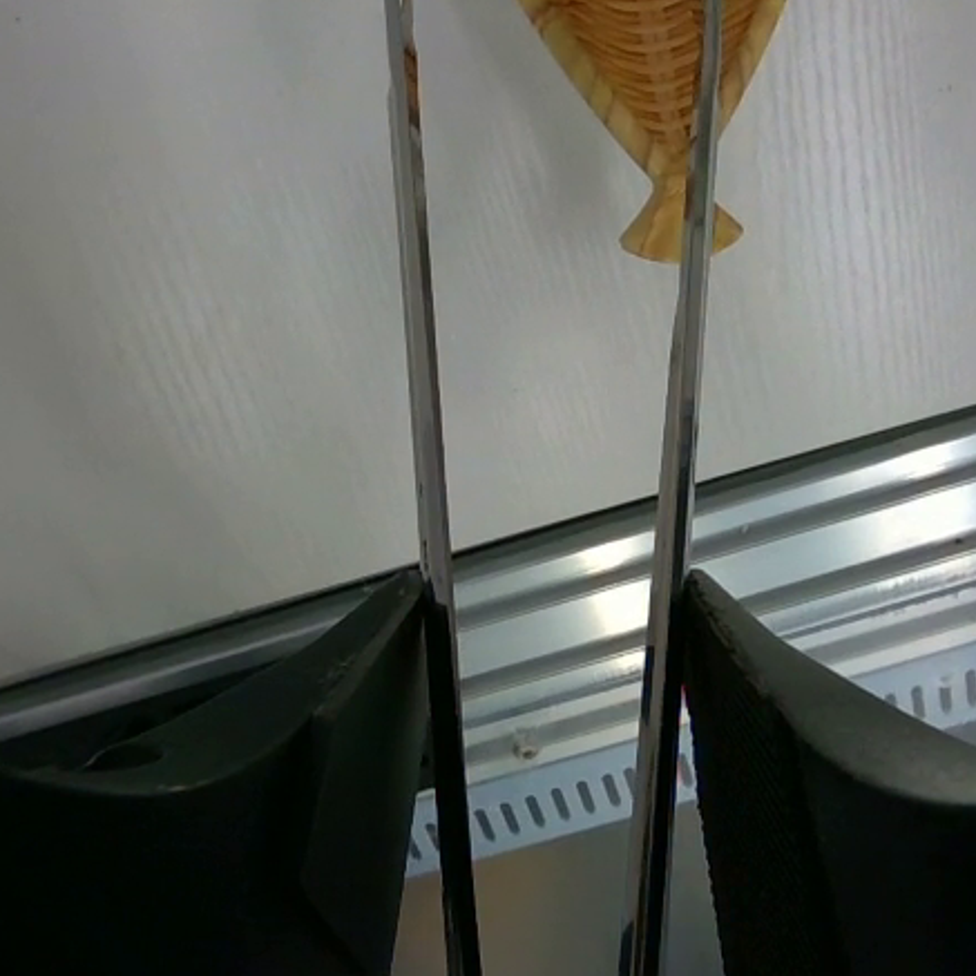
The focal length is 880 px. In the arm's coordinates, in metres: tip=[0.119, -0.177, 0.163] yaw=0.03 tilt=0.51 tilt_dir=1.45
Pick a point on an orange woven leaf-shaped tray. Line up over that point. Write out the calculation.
Orange woven leaf-shaped tray: pixel (592, 7)
Spot straight below the gripper: (517, 368)
Gap right in the image ≈ 0.021 m
Gap up in the image ≈ 0.105 m
Image right, in the arm's axes = (cos(yaw), sin(yaw)) = (cos(0.03), sin(0.03)) = (1.000, 0.030)
Image up, in the arm's axes = (-sin(yaw), cos(yaw)) = (-0.030, 1.000)
Move = gap right × image right + gap up × image up = 0.021 × (1.000, 0.030) + 0.105 × (-0.030, 1.000) = (0.018, 0.106) m
Goal = tip + move = (0.119, -0.177) + (0.018, 0.106) = (0.137, -0.071) m
Distance to move = √(0.018² + 0.106²) = 0.108 m
Lined up before moving (within 0.02 m)? 0.108 ≥ 0.02, so no
